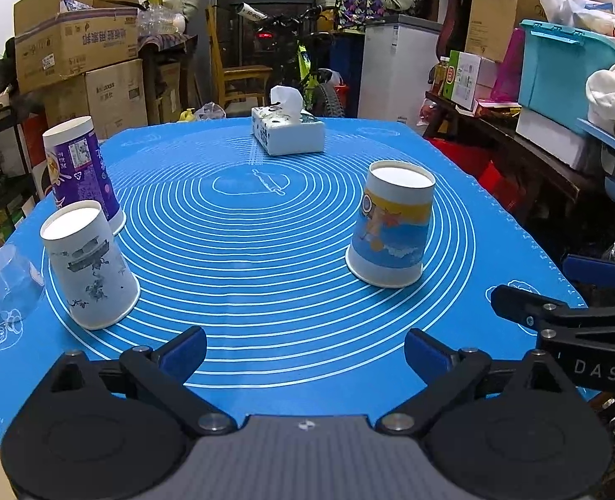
does the point at (x=349, y=157) exceed 100 centimetres in distance from the camera
(yes/no)
=> no
What is the distance between the camera and the point at (x=555, y=105), in cm? No need to be exact. Tell me briefly.
=> The point at (x=555, y=105) sits about 55 centimetres away.
Need to know if the point at (x=166, y=478) is further from the camera than the point at (x=568, y=173). (yes/no)
=> no
please estimate depth for the point at (x=393, y=63)
Give it in cm. No need to be exact. Tell me briefly.
=> About 130 centimetres from the camera.
Estimate the camera's range to the point at (x=280, y=257). Give it in cm. No need to be exact. Tell me briefly.
=> Estimated at 27 centimetres.
